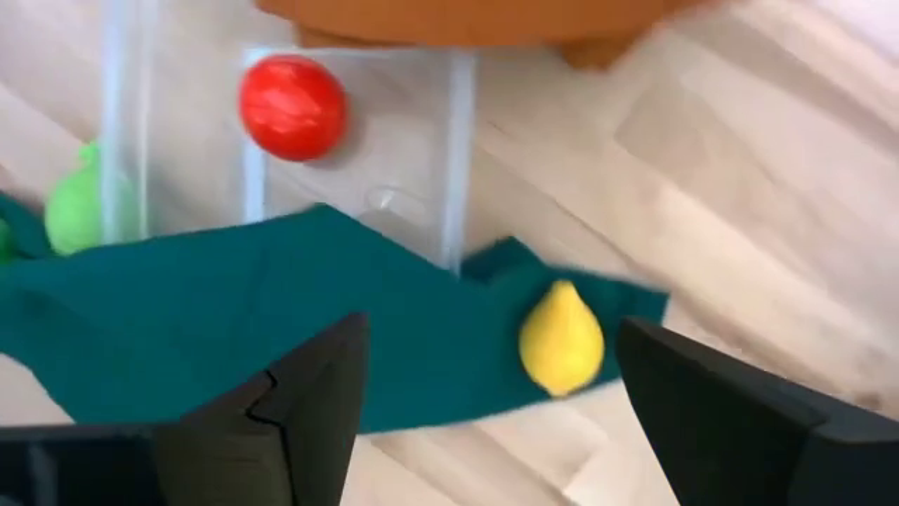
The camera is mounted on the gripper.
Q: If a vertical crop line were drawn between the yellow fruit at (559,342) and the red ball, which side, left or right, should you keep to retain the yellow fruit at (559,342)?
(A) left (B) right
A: (B) right
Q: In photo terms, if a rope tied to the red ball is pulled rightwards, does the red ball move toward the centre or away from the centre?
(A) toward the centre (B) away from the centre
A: (A) toward the centre
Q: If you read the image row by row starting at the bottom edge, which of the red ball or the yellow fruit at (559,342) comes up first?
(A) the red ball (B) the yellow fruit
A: (B) the yellow fruit
